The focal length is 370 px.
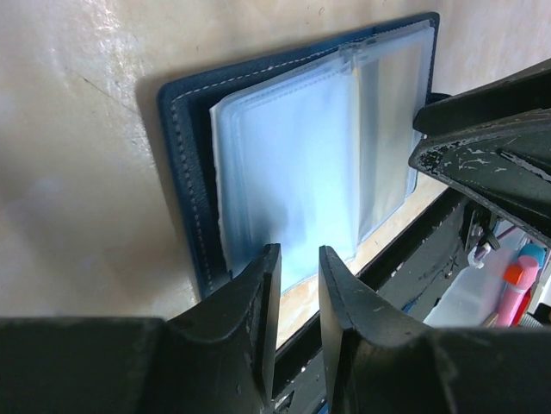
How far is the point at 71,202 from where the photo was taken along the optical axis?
0.313ft

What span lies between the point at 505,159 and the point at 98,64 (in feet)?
0.484

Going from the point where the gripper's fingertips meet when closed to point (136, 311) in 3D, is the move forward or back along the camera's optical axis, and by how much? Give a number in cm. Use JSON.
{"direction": "back", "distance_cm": 2.8}

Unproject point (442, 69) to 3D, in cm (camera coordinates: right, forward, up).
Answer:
(9.8, 21.3, 8.1)

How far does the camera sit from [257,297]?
99 millimetres

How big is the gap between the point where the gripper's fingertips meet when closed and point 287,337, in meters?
0.070

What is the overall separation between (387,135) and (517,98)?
6.1 cm

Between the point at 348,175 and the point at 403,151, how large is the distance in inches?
1.98

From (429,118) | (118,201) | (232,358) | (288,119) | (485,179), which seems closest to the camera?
(232,358)

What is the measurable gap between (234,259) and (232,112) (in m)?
0.053

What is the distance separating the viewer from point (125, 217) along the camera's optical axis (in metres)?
0.107

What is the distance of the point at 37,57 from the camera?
8.0 centimetres

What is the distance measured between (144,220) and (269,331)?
0.053 metres

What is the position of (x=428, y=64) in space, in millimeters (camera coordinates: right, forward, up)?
(80, 189, 74)

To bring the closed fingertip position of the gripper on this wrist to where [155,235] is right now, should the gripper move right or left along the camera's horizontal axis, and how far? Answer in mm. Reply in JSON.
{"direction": "left", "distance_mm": 45}

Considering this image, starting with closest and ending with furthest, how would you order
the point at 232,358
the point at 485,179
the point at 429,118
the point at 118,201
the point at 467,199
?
the point at 232,358, the point at 118,201, the point at 485,179, the point at 429,118, the point at 467,199

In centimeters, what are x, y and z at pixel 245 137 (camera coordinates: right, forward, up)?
(-0.9, 12.0, 2.2)

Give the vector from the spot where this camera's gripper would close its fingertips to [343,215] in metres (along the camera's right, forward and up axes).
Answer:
(0.024, 0.029, 0.015)

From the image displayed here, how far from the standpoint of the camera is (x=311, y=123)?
0.140 m

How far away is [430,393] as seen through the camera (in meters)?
0.037

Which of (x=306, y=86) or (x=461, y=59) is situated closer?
(x=306, y=86)

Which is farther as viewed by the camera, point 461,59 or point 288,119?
point 461,59

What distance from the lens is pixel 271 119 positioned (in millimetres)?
125

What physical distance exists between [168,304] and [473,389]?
115 mm

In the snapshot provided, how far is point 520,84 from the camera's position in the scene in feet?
0.530

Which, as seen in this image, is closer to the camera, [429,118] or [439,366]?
[439,366]

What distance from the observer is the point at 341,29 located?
0.141 meters
